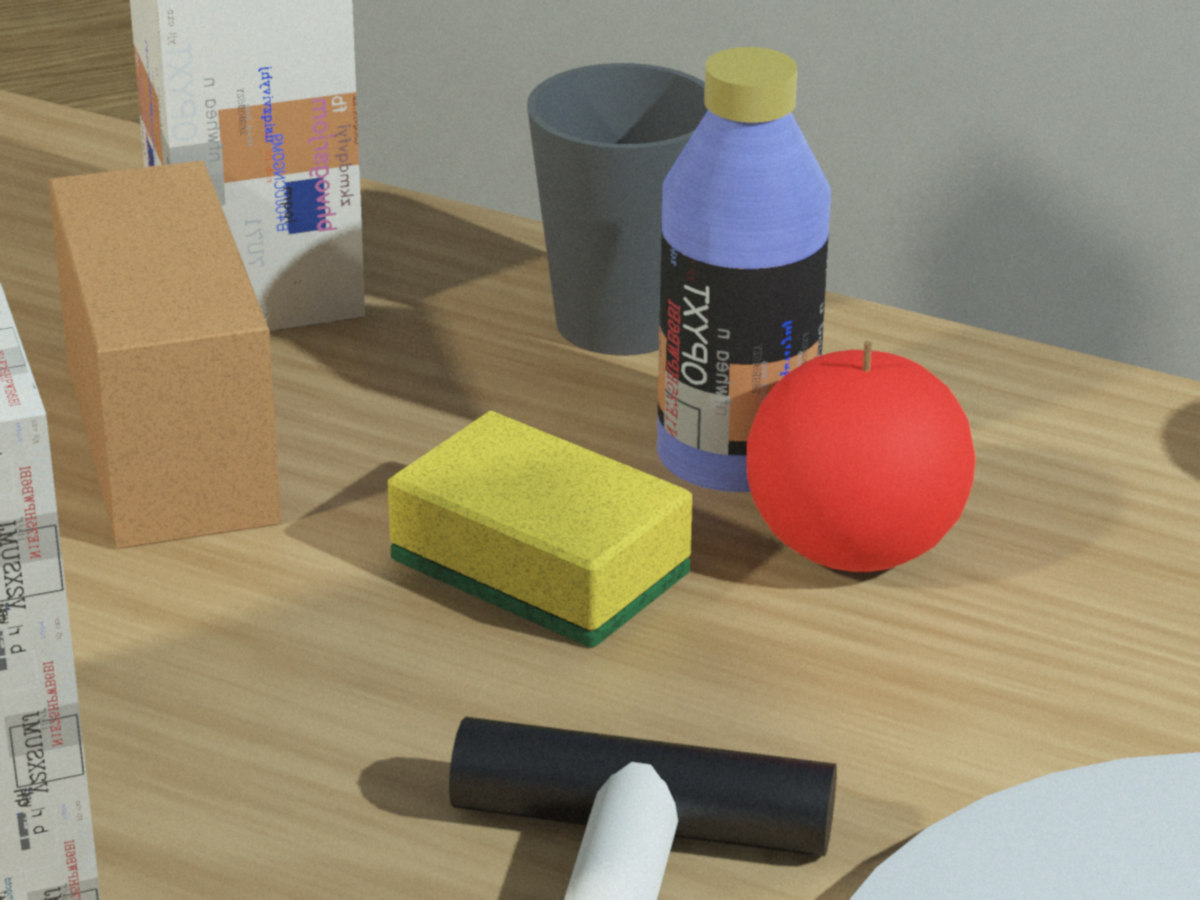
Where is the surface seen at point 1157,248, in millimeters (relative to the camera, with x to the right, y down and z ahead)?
(267, -97, 1385)

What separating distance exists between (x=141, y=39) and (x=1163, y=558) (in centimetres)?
41.3

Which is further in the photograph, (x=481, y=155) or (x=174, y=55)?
(x=481, y=155)

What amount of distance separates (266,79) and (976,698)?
34.3 centimetres

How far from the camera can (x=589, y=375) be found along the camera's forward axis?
41.90 inches

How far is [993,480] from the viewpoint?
1006mm

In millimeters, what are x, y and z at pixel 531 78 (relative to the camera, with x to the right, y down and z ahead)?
(-36, -193, 1503)

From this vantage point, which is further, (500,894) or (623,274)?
(623,274)

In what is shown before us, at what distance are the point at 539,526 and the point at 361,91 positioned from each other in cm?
68.2

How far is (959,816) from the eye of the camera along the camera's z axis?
826 mm

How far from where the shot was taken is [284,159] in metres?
1.053

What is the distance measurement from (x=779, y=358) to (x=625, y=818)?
0.217 meters

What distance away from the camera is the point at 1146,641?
36.50 inches

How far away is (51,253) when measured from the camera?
114.0 centimetres

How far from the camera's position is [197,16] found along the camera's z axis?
1014mm

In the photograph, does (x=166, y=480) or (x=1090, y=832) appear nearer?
(x=1090, y=832)

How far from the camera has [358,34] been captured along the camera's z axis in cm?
154.0
